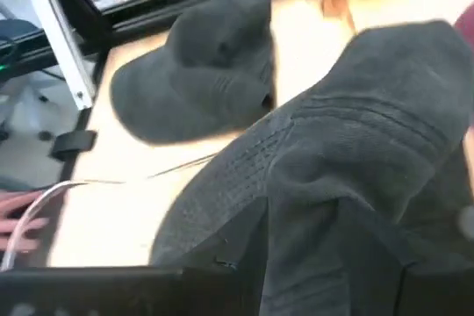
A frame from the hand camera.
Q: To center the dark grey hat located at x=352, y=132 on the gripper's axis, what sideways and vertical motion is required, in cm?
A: Move 2.1 centimetres to the right and 2.5 centimetres up.
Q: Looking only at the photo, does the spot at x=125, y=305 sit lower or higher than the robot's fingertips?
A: In the photo, the spot at x=125, y=305 appears lower than the robot's fingertips.
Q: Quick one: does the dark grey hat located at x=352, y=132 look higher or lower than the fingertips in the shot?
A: In the shot, the dark grey hat located at x=352, y=132 appears higher than the fingertips.
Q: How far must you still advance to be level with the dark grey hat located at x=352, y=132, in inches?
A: Close to 0.8 inches.
